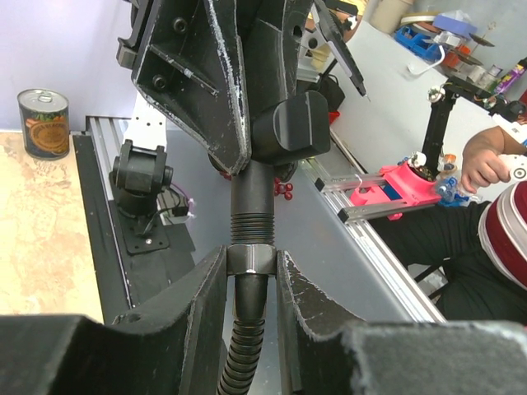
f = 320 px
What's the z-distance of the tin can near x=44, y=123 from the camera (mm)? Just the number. 554
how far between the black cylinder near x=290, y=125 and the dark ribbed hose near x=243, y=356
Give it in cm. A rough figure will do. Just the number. 9
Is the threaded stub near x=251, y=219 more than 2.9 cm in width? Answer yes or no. no
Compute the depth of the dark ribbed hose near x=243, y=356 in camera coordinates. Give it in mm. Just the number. 125
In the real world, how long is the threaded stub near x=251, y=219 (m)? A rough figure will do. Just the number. 0.02
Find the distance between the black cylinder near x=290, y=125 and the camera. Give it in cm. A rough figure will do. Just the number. 12
